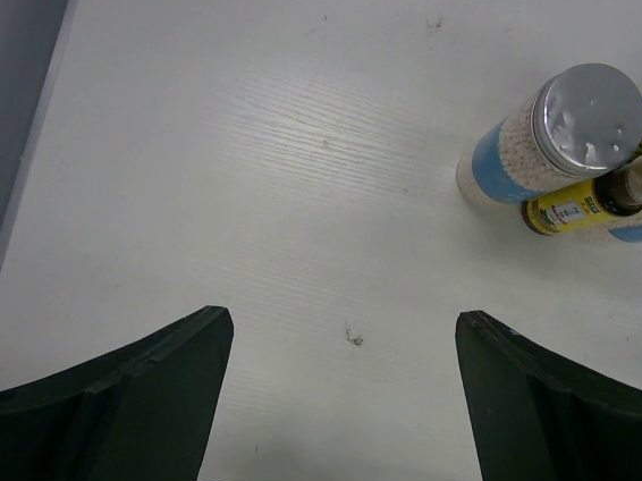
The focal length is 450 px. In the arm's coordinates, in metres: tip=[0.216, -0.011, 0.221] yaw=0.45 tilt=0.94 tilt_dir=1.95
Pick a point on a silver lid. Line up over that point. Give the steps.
Silver lid: pixel (588, 112)
Spot straight below the gripper: (326, 303)
Offset right in the picture ≈ 0.127 m
Offset up in the picture ≈ 0.100 m
Picture right, in the arm's axes = (cos(yaw), sin(yaw)) = (cos(0.45), sin(0.45)) = (0.900, 0.435)
Picture up, in the arm's axes = (-sin(yaw), cos(yaw)) = (-0.435, 0.900)
Move = offset right × picture right + offset up × picture up = 0.127 × (0.900, 0.435) + 0.100 × (-0.435, 0.900) = (0.071, 0.145) m
New position = tip + move = (0.216, -0.011) + (0.071, 0.145) = (0.287, 0.134) m
Distance to move = √(0.071² + 0.145²) = 0.161 m
Lined up already (within 0.02 m)? 0.161 ≥ 0.02, so no
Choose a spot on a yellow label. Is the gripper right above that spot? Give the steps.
Yellow label: pixel (568, 209)
Spot straight below the gripper: (326, 303)
Offset right in the picture ≈ 0.161 m
Offset up in the picture ≈ 0.065 m
Picture right, in the arm's axes = (cos(yaw), sin(yaw)) = (cos(0.45), sin(0.45)) = (0.900, 0.435)
Picture up, in the arm's axes = (-sin(yaw), cos(yaw)) = (-0.435, 0.900)
Move = offset right × picture right + offset up × picture up = 0.161 × (0.900, 0.435) + 0.065 × (-0.435, 0.900) = (0.117, 0.129) m
New position = tip + move = (0.216, -0.011) + (0.117, 0.129) = (0.333, 0.118) m
Distance to move = √(0.117² + 0.129²) = 0.174 m
Lined up (within 0.02 m)? 0.174 ≥ 0.02, so no
